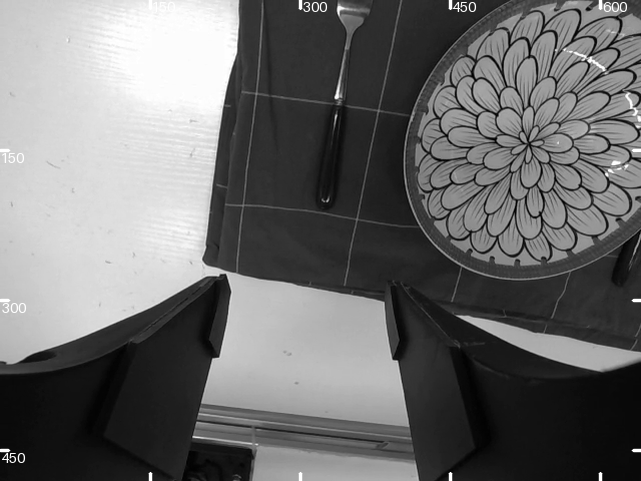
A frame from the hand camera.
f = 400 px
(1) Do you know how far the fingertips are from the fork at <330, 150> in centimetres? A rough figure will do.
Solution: Straight-line range from the fingertips to the fork at <330, 150>: 18 cm.
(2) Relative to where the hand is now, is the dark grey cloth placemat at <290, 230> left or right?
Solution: For alignment with the dark grey cloth placemat at <290, 230>, the direction of travel is left.
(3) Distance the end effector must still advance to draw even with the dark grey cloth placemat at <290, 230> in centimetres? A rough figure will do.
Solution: To be level with the dark grey cloth placemat at <290, 230>, the gripper must still advance 14 cm.
